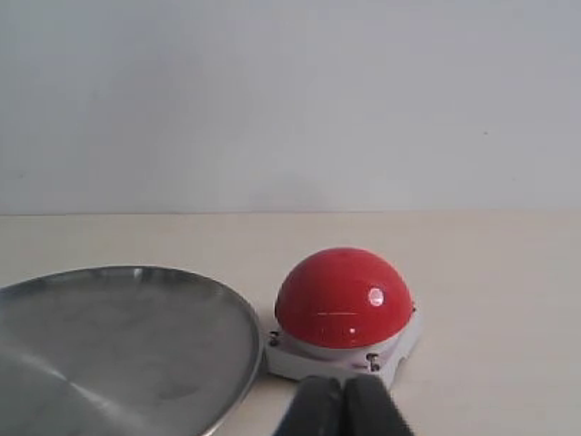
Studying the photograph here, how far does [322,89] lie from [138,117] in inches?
7.31

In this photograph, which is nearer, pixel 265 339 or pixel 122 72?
pixel 265 339

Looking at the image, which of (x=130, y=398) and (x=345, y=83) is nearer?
(x=130, y=398)

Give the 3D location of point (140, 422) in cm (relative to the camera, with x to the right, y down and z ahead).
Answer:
(-9.3, 12.8, 44.7)

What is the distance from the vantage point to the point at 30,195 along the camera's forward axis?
30.32 inches

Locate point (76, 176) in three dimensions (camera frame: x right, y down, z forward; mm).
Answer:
(-220, -43, 751)

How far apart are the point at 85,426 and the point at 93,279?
0.575 ft

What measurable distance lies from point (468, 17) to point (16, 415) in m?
0.48

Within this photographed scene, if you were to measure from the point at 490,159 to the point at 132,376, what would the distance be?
39.5cm

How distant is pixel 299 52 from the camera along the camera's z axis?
657 mm

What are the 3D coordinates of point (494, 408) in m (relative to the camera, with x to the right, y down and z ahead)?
(0.127, 0.118, 0.430)

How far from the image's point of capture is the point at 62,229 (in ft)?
2.43

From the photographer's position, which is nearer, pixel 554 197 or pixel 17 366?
pixel 17 366

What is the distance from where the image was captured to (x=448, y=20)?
0.62 metres

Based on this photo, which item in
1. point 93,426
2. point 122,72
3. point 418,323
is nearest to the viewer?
point 93,426

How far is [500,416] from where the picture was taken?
0.42 meters

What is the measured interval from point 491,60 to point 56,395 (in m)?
0.45

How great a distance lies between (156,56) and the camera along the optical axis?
678mm

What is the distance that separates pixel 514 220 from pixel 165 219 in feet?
1.17

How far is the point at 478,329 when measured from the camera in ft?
1.68

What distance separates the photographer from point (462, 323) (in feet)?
1.71

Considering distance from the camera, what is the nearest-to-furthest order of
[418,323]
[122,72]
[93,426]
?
[93,426] → [418,323] → [122,72]

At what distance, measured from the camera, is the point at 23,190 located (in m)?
0.77
